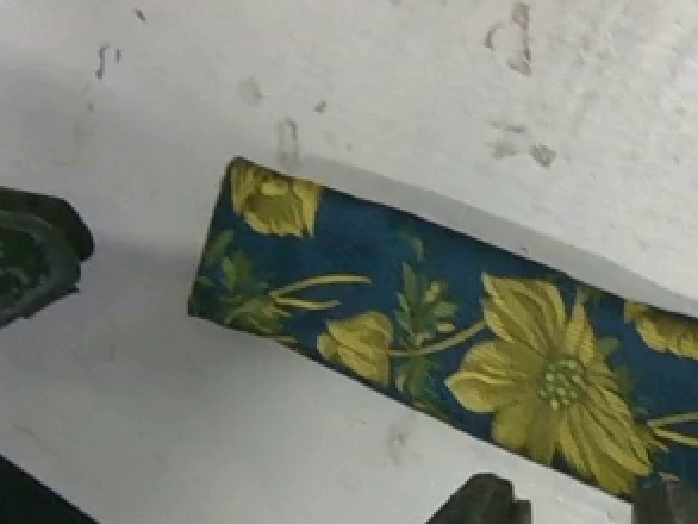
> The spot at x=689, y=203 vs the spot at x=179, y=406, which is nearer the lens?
The spot at x=689, y=203.
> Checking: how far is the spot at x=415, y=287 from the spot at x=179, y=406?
Looks like 77 mm.
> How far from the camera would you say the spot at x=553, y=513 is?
The depth is 202 mm.
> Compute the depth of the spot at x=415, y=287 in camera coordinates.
Looks like 218 mm.
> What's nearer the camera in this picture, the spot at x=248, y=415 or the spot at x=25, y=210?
Closer: the spot at x=25, y=210
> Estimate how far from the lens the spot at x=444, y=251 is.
Around 215 mm.
